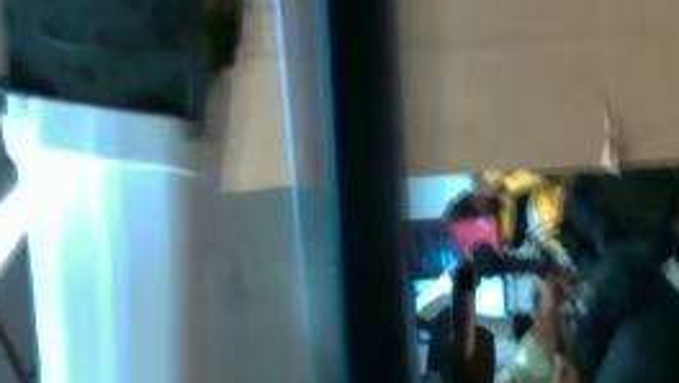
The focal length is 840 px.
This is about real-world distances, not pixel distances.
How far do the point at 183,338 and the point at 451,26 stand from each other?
59.8cm

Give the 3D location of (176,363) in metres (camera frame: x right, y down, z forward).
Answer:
(-0.054, 0.059, 0.296)

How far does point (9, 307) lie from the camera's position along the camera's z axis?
13.735 feet

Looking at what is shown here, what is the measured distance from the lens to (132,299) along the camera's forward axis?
0.283 m

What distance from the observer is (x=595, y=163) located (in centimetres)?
87.0

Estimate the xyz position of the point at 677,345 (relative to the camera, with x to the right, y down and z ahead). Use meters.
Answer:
(0.845, 0.387, 1.979)

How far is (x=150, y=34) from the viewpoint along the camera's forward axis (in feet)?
0.770

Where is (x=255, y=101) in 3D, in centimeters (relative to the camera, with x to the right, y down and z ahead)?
(-8.3, -9.4, 90.4)

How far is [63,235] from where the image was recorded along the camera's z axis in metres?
0.273

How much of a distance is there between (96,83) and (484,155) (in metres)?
0.682

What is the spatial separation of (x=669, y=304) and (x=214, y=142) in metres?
2.003

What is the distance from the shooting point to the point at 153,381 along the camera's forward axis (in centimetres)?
29.8

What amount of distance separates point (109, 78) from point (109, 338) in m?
0.094

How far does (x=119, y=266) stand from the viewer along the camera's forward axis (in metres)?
0.277

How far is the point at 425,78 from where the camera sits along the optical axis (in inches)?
33.81

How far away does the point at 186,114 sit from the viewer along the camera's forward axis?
25.0 cm

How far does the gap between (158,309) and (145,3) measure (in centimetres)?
10.4
